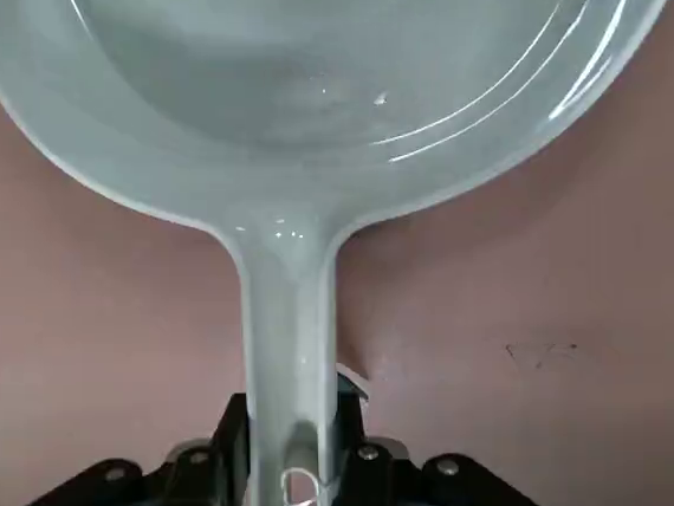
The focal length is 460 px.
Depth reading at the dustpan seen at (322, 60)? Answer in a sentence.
The distance between the lens and the dustpan seen at (322, 60) is 195 millimetres.
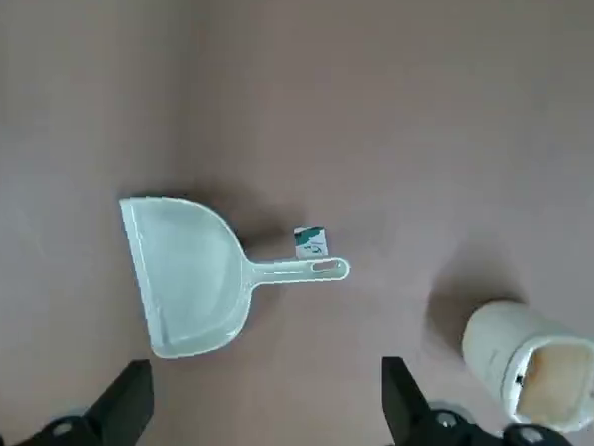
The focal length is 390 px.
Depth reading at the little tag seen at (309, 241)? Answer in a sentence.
The distance between the lens and the little tag seen at (309, 241) is 543 millimetres.
